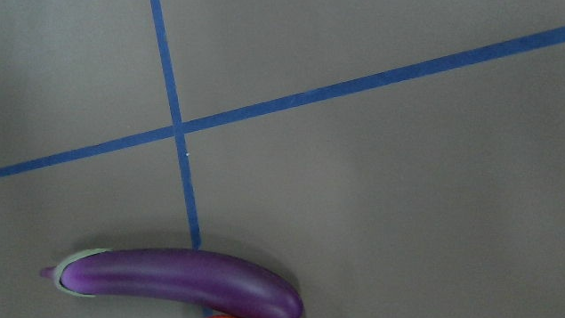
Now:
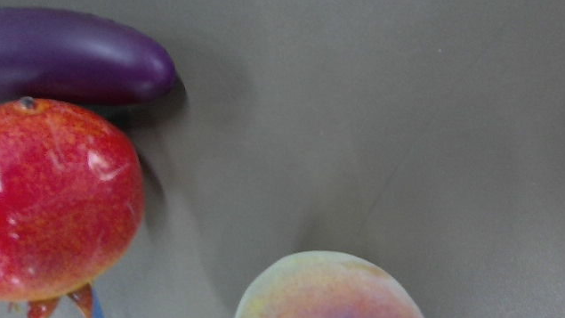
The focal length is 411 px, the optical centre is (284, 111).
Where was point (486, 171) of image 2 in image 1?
out of view
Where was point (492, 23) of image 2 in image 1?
[515, 314]
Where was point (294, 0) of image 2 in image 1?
[384, 271]
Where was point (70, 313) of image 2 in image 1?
out of view
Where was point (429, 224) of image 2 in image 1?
out of view
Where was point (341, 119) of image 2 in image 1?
out of view
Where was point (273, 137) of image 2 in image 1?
out of view
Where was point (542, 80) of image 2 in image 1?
out of view
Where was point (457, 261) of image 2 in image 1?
out of view
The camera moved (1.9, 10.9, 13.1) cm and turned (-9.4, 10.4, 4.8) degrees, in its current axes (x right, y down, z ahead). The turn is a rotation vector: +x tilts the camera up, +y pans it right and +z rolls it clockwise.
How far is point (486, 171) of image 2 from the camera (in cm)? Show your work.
In image 1: out of view, so can't triangulate
Depth ≈ 17.9 cm
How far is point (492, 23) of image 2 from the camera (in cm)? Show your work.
In image 1: (515, 314)
Lens distortion: small
With the camera's turn undone = (515, 314) rotated by (9.4, -10.4, -4.8) degrees = (426, 210)
Parallax in y = 210 - 23 = 187 px
Pixels from centre = 210 - 111 = 99 px
Depth = (focal length * move down - pixels from centre * move ahead) / parallax = (411 * 10.9 - 99 * 13.1) / 187 = (4479.9 - 1296.9) / 187 = 3183 / 187 = 17.0 cm
